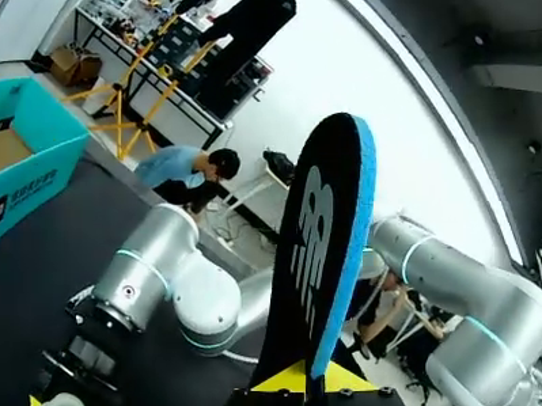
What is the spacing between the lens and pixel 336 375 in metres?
0.086

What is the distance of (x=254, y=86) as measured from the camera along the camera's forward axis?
8.103 feet

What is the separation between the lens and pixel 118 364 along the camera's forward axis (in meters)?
0.262

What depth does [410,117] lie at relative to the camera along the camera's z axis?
2930 millimetres

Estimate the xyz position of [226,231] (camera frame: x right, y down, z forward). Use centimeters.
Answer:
(-48.6, 29.7, 306.7)

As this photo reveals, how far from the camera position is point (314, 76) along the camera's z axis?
2.792 metres

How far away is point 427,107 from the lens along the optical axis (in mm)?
2888

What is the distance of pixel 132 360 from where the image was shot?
1.343 feet

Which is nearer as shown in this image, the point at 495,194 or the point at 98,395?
the point at 98,395

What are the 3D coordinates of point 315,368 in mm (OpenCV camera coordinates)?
(14, 58, 88)

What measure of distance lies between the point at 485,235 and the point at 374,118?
2.588 metres

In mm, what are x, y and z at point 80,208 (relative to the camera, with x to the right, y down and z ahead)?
(-461, -8, 584)

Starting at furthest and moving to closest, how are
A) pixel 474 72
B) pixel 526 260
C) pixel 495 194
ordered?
pixel 526 260 > pixel 495 194 > pixel 474 72

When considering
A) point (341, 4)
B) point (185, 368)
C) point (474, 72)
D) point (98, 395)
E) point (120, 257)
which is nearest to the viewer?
point (98, 395)

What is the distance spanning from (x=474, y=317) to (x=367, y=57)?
3101mm

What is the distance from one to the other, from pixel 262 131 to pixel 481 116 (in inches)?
96.30

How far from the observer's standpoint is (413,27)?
2.259 meters

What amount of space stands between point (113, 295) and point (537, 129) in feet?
12.402

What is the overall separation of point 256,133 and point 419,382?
4.096m

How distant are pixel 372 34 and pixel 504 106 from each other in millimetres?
1712

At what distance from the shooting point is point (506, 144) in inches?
100.39

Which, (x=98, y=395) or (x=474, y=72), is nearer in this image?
(x=98, y=395)
